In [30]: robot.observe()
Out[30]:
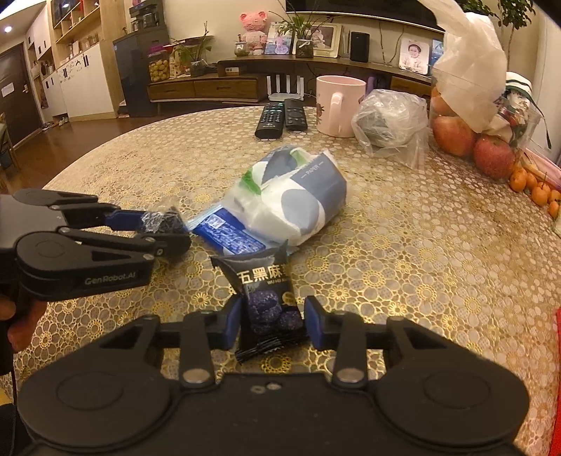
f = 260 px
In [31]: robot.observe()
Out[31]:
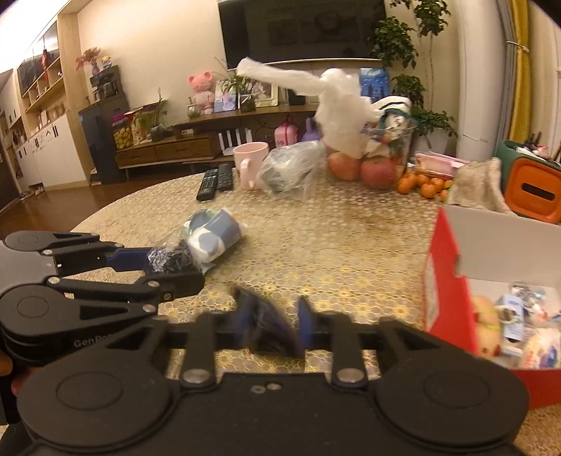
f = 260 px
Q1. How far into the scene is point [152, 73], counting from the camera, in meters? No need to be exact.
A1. approx. 1.85 m

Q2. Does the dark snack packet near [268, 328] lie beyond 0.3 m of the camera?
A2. nope

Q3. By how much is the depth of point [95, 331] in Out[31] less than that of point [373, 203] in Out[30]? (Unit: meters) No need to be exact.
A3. 0.18 m

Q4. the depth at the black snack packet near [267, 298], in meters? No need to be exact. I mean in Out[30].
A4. approx. 0.13 m

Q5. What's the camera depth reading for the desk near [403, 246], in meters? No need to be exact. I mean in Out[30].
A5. approx. 0.22 m

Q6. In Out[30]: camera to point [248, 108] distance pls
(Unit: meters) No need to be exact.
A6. approx. 0.53 m

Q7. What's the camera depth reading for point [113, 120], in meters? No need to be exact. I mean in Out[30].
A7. approx. 2.30 m

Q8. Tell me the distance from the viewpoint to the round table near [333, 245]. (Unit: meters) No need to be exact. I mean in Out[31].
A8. approx. 0.40 m

